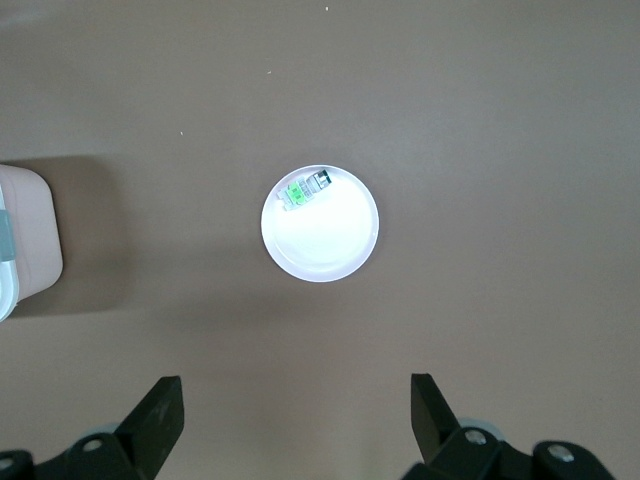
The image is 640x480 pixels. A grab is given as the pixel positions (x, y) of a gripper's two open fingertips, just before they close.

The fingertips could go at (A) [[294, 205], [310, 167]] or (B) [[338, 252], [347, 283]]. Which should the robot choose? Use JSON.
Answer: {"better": "B", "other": "too_narrow"}

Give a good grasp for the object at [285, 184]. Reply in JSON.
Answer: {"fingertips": [[257, 209], [281, 214]]}

